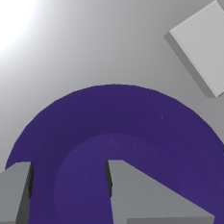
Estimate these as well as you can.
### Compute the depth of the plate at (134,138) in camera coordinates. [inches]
The plate at (134,138) lies at roughly 9.1 in from the camera.

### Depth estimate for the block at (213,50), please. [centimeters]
In this image, the depth of the block at (213,50) is roughly 20.5 cm.

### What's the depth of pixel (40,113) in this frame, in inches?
Pixel (40,113) has a depth from the camera of 8.5 in.

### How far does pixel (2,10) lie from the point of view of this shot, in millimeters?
The z-distance from the camera to pixel (2,10) is 228 mm.

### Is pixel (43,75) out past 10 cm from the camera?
yes

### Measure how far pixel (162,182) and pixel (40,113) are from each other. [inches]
A straight line from pixel (162,182) to pixel (40,113) would be 3.7 in long.

